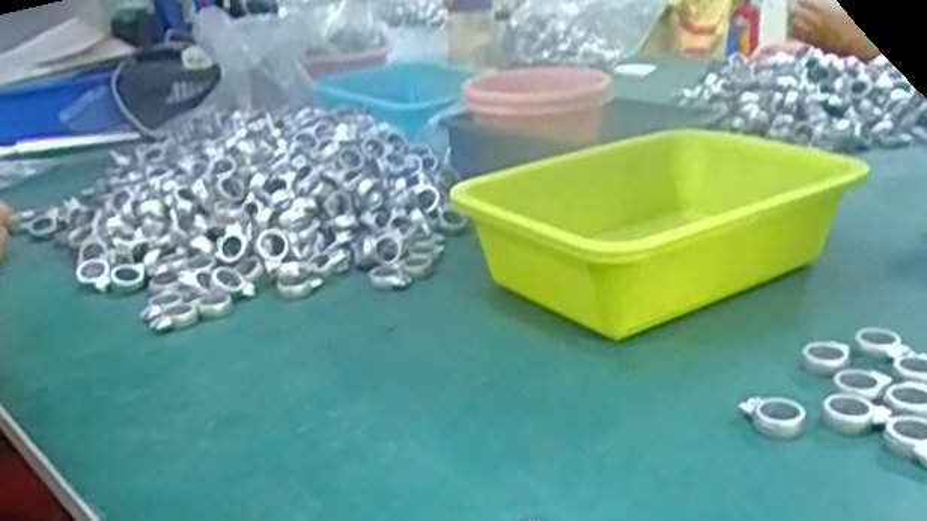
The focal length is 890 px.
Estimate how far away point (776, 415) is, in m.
0.464
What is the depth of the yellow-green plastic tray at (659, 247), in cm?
66.4
